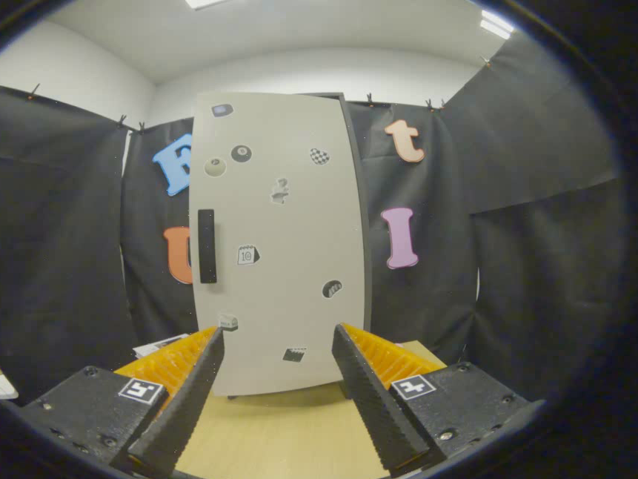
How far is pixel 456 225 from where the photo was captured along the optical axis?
1.03m

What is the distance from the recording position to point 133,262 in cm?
88.1

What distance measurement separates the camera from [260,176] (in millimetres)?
406

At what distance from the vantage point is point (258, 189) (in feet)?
1.32

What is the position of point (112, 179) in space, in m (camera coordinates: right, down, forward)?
(-1.009, -0.348, 0.817)

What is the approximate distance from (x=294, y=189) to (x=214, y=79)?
1.79 meters

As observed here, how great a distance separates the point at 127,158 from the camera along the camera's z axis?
0.91 m

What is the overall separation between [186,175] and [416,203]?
1109mm

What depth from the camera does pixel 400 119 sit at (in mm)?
1059

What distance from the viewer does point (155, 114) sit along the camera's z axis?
51.14 inches

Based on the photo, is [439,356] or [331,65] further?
[331,65]

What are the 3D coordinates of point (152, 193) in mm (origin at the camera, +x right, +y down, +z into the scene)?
(-821, -265, 960)

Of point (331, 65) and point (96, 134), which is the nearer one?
point (96, 134)

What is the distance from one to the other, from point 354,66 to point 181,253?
1.83m

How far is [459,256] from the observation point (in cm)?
101.6

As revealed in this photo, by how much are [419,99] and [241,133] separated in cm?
144.4

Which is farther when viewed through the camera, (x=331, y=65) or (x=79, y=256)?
(x=331, y=65)

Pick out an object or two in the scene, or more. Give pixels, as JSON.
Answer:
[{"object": "tall pale grey shoe cabinet", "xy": [281, 247]}, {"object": "wooden table", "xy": [277, 432]}, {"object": "black vertical handle", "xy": [207, 247]}, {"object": "flat white sheet", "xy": [158, 345]}]
